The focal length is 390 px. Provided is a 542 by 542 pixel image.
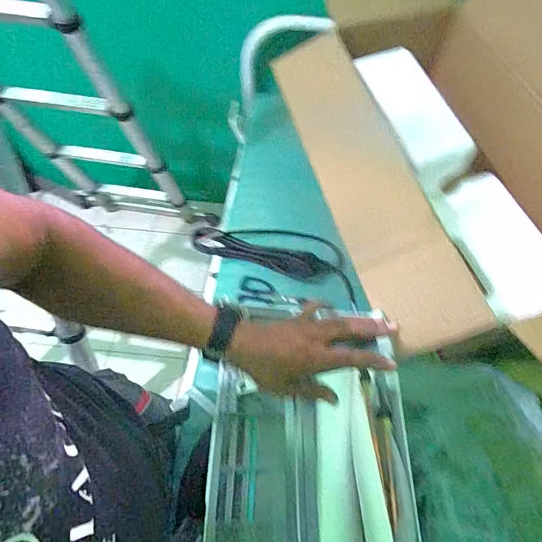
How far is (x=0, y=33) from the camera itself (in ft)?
3.138

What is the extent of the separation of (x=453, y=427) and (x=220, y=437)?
1.410 feet

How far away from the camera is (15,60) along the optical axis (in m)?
1.056

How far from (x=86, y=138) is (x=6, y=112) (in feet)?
0.753

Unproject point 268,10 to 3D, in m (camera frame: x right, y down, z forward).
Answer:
(-0.005, -0.793, 1.167)

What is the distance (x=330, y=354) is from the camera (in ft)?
1.435

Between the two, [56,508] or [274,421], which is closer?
[56,508]

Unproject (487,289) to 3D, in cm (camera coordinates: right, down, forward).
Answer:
(48.4, 4.0, 85.6)

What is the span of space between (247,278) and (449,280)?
451 mm

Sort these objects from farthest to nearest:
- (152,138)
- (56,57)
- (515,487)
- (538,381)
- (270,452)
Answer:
(152,138) → (56,57) → (538,381) → (515,487) → (270,452)

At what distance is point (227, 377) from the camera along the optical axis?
0.554m

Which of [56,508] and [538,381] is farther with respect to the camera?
[538,381]

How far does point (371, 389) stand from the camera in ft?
1.914

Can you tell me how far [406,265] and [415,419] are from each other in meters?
0.280

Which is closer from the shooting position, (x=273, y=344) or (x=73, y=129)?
(x=273, y=344)

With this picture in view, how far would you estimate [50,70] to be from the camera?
3.577 feet

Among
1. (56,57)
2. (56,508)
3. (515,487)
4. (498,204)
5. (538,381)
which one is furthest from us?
(56,57)

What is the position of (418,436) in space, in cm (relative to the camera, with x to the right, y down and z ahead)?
(26.1, 29.1, 68.5)

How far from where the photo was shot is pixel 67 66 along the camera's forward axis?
3.539 ft

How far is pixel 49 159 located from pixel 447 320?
5.028 ft

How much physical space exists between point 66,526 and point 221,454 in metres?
0.291

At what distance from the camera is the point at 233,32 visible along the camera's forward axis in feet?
3.903

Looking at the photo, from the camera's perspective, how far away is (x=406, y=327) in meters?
0.649
